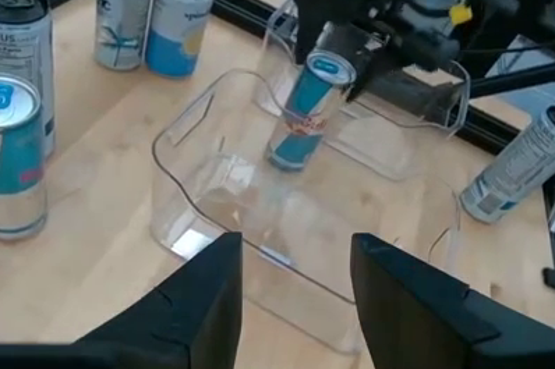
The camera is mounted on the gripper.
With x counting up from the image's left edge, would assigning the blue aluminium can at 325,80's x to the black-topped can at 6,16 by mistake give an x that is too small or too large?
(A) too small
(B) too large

(B)

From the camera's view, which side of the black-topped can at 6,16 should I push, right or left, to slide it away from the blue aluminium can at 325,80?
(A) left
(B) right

(B)

